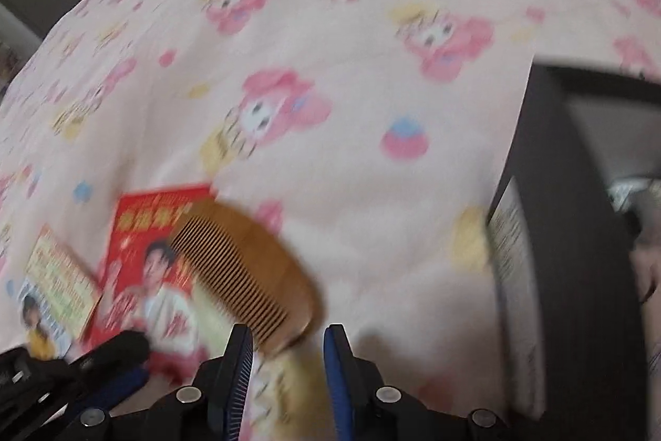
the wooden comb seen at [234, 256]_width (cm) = 4.9
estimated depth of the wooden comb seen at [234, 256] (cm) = 18.6
